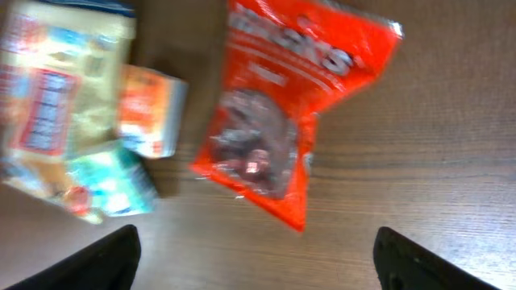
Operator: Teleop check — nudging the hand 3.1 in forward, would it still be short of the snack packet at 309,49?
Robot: yes
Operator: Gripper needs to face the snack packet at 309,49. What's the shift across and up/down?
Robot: right by 1.3 in, up by 2.2 in
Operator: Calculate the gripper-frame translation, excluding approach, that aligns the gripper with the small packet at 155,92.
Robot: left by 3.4 in, up by 0.7 in
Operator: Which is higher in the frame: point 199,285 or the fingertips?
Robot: the fingertips
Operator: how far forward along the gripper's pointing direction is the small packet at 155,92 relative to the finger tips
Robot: about 5.9 in
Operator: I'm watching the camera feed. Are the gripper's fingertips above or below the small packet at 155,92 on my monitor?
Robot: below
